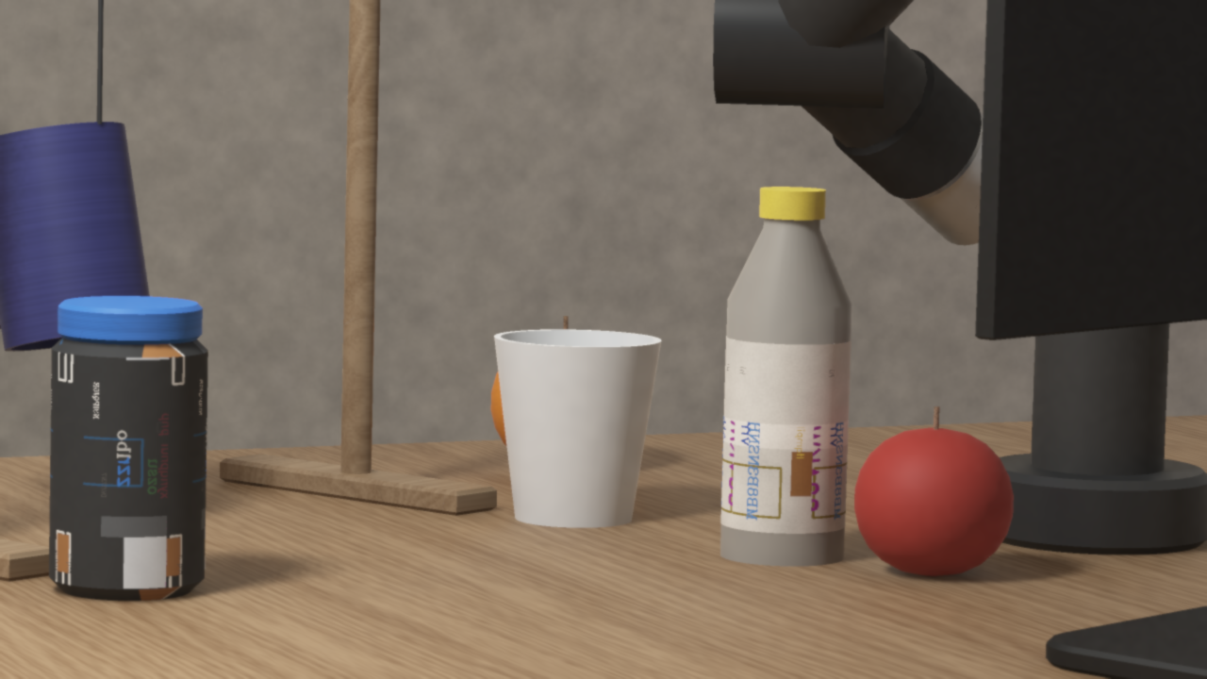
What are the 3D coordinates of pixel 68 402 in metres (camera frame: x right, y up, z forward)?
(-0.224, -0.026, 1.711)

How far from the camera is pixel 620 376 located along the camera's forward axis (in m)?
1.944

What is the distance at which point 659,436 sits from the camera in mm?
2310

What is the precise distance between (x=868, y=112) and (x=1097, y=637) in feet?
2.046

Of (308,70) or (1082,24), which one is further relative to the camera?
(308,70)

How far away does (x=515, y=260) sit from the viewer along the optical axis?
5173 millimetres

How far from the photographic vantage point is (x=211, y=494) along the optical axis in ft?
6.676

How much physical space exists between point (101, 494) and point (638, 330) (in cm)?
352.8

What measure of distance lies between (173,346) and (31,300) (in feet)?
0.596

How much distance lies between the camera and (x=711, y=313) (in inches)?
206.54

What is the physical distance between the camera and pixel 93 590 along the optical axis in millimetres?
1713

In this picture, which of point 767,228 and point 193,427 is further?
point 767,228

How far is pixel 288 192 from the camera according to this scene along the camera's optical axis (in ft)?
16.701

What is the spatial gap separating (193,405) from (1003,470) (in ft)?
1.212

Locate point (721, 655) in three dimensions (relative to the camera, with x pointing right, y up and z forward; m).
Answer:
(0.047, -0.126, 1.624)

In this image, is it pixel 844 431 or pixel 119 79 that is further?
pixel 119 79

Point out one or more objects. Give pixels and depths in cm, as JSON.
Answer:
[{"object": "bottle", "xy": [786, 392], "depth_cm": 184.6}]

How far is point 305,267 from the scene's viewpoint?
16.752 ft
